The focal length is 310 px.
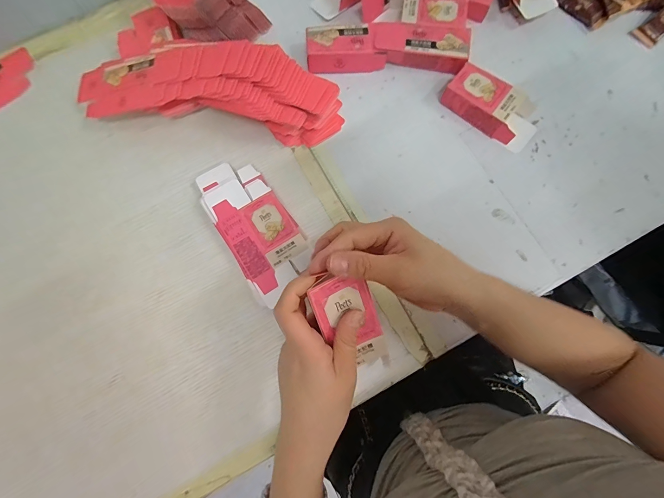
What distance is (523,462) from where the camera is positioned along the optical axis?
0.743ft

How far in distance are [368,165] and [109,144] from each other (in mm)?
358

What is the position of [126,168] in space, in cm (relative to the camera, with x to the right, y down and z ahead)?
(-27.8, -10.9, 42.2)

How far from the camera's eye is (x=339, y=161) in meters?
0.43

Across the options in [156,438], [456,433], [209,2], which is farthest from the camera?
[209,2]

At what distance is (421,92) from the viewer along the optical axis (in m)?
0.45

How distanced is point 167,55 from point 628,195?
24.75 inches

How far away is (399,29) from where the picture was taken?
0.43 meters

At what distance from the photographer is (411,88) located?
1.468 feet

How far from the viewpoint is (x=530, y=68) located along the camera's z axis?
17.60 inches

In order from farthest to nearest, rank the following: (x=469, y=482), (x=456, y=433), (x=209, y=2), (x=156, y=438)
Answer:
(x=209, y=2) > (x=156, y=438) > (x=456, y=433) > (x=469, y=482)

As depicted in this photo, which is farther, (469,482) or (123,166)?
(123,166)

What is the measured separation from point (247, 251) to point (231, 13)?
327 millimetres

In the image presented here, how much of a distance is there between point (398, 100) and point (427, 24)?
4.40 inches

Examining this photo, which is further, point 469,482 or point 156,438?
point 156,438

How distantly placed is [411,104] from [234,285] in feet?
1.14

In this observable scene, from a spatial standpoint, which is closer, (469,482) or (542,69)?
(469,482)

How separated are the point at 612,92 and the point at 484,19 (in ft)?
0.68

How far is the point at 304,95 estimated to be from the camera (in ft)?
1.27

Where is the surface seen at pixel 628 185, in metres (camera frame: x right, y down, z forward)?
(0.391, -0.083, 0.412)

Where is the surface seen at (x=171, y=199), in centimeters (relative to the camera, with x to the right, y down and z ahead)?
(-21.6, -6.7, 42.1)

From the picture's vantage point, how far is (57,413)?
36.3cm

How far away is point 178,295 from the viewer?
1.305 ft
